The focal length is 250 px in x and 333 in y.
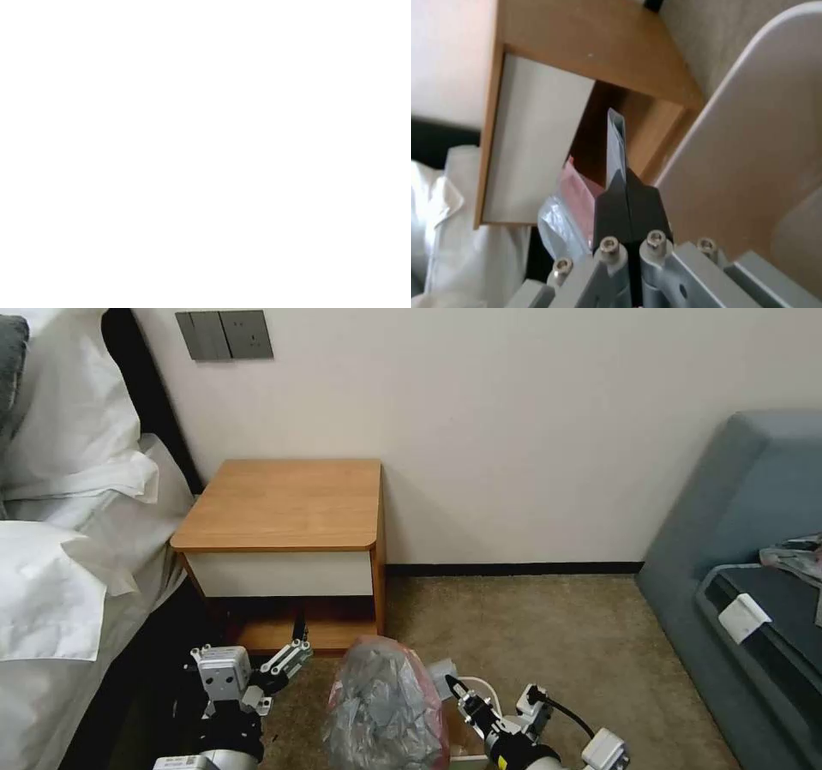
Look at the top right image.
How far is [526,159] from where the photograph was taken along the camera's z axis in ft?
1.577

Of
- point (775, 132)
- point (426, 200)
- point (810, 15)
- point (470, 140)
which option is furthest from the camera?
point (470, 140)

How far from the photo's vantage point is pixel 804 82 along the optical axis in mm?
213

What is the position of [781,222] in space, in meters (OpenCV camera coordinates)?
(0.272, 0.084, 0.411)

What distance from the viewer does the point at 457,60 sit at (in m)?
0.656

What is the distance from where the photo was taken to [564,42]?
40.5 cm

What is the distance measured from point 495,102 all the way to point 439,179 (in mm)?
435

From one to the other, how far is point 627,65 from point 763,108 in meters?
0.283

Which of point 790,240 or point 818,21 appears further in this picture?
point 790,240

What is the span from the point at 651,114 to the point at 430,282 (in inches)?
23.31

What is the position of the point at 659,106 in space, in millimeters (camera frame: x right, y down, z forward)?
(100, -85, 583)

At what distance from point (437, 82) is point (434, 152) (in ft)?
0.565

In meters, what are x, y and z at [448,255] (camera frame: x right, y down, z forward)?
(-0.409, 0.185, 0.586)

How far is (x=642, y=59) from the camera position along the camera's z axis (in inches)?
20.12

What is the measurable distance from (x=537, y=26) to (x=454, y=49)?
1.305 feet

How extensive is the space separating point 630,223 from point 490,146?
38.7 cm

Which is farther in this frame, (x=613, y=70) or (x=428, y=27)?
(x=428, y=27)

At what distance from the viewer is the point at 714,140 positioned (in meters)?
0.236

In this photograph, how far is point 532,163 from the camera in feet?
1.612

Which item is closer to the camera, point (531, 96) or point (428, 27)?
point (531, 96)

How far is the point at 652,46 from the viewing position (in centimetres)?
57.3

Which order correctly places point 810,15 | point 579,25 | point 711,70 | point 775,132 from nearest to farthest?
point 810,15 < point 775,132 < point 579,25 < point 711,70

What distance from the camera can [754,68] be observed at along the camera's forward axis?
0.632ft
